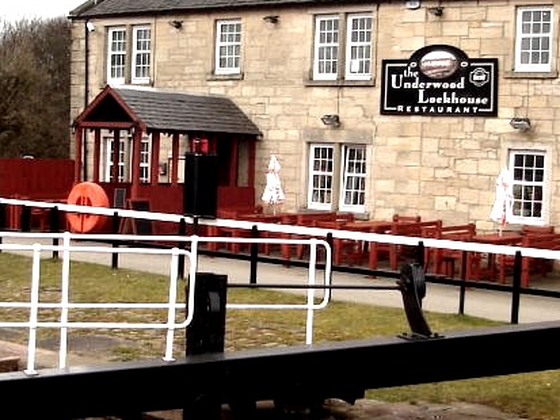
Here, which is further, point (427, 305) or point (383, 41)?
point (383, 41)

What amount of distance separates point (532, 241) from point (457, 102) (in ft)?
14.3

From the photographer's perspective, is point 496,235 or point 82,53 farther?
point 82,53

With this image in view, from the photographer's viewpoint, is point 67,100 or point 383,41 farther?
point 67,100

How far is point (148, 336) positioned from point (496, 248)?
12.3ft

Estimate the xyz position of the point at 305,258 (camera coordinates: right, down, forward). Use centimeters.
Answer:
(38, 73, 1888)

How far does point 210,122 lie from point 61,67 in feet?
112

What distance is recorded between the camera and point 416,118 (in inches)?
891

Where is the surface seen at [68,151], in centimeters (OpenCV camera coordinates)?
(-782, -219, 4594)

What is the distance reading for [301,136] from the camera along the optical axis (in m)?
24.3

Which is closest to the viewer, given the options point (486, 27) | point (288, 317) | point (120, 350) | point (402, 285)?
point (402, 285)

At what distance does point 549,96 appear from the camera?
69.5ft

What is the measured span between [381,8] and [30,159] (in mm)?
8786

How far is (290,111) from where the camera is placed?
24.5m

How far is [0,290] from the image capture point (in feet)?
45.5

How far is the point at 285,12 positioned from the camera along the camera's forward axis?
24554 mm

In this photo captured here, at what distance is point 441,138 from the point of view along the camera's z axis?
22266mm

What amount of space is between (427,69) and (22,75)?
20.2 meters

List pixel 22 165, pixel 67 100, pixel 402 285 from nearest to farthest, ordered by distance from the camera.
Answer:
pixel 402 285 < pixel 22 165 < pixel 67 100

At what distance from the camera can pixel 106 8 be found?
27.9 metres

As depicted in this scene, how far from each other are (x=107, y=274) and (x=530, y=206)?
8778mm

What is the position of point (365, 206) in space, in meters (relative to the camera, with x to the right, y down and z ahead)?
(1.58, -0.06, 23.37)

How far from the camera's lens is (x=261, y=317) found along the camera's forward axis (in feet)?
40.8
